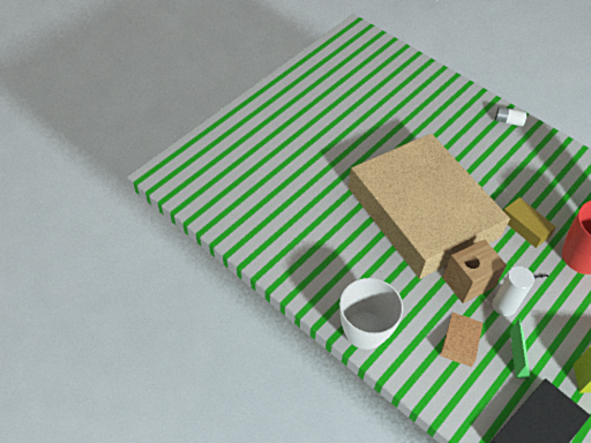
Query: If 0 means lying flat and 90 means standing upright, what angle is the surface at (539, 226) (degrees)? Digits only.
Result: 0
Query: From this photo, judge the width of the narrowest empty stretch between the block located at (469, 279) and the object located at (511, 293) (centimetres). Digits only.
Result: 1.4
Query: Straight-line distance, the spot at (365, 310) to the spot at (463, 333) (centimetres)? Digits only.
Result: 14.5
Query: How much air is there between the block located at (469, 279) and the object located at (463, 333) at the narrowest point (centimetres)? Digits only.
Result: 2.0
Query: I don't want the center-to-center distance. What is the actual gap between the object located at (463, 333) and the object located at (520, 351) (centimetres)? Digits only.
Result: 4.0
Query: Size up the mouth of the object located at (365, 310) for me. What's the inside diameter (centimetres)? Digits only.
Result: 8.3
